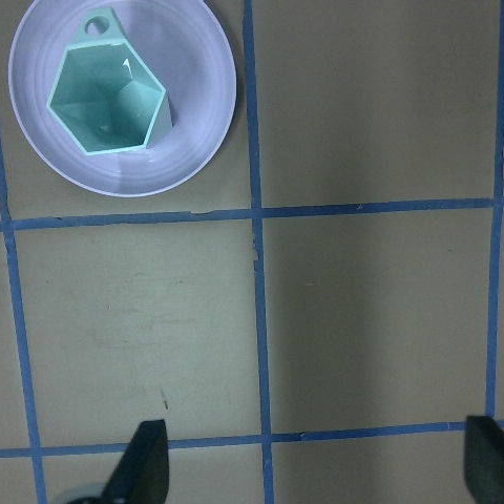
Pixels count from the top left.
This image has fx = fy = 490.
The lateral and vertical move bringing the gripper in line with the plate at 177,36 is ten centimetres left and twenty-two centimetres up.
